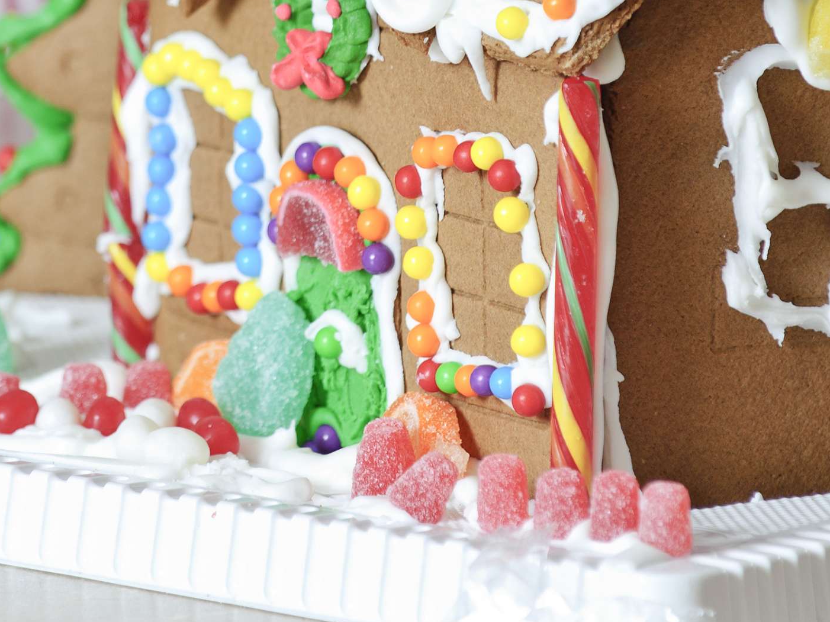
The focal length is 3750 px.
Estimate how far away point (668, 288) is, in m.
0.674
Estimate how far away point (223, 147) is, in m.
0.741
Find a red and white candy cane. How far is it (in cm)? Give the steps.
Pixel: (574, 282)
Edge pixels: (579, 78), (584, 480)
Size in the image = sqrt((584 - 579)**2 + (480 - 78)**2) = 402 px
True size ~ 7.1 cm
Distance = focal length * true size / size in the image = 3750 * 7.1 / 402 = 66.2 cm
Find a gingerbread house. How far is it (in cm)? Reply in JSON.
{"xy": [600, 35], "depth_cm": 64.7}
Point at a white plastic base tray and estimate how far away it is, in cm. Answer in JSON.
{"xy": [420, 568], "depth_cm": 64.2}
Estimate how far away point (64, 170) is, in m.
0.830
